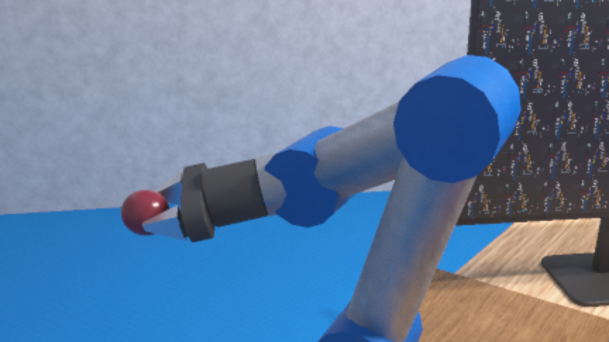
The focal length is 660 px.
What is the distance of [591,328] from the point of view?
0.95 m

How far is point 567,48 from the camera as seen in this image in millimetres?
937

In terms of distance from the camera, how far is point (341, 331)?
713 millimetres

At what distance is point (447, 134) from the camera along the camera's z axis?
0.59m

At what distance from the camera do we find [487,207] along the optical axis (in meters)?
1.02
